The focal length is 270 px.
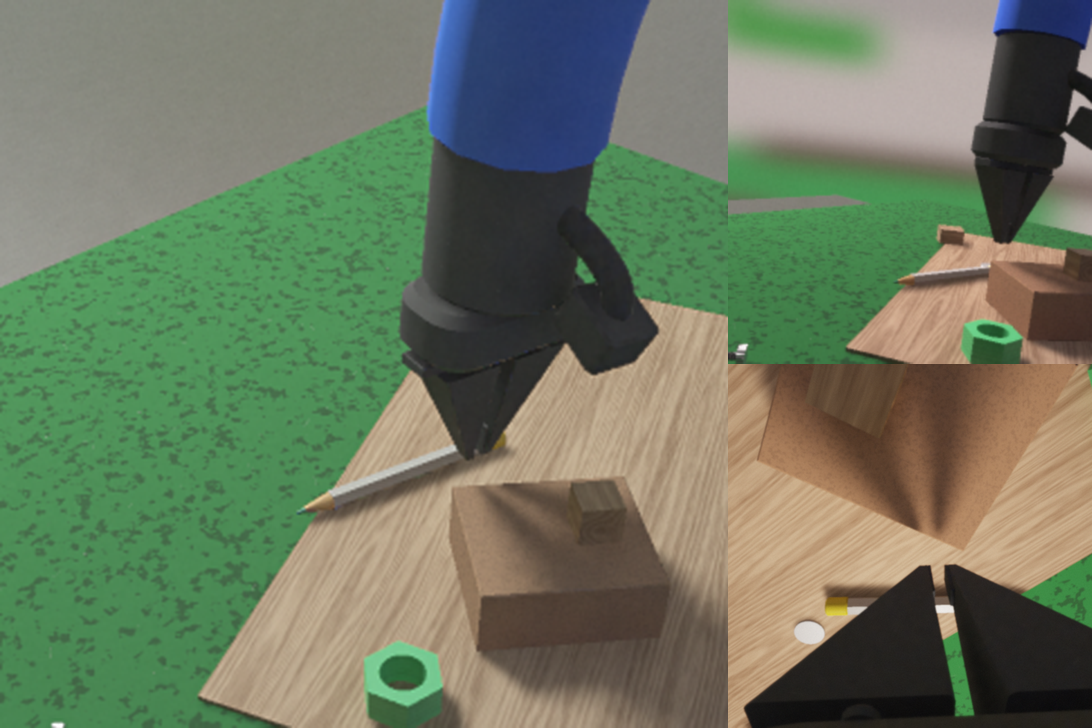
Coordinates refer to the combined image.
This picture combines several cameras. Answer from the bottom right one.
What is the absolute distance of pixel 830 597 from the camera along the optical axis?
0.533 feet

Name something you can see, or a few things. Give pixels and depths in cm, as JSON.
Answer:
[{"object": "coin", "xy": [809, 631], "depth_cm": 17.0}, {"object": "box", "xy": [922, 442], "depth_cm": 9.5}]

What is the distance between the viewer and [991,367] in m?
0.09

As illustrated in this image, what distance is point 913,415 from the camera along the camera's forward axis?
0.09 metres

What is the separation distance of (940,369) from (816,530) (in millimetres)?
96

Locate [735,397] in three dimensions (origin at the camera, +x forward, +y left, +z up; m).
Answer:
(0.117, 0.075, 0.064)

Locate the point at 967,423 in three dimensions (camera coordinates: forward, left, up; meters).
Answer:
(0.094, -0.020, 0.043)

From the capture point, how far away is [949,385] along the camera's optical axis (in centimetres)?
8.8

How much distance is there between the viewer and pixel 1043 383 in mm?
90

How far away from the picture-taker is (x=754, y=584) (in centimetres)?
15.6

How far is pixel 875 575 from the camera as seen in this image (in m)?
0.16

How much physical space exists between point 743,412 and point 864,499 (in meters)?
0.07

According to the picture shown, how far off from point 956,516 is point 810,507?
7.7 cm

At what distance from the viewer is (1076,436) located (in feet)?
0.43
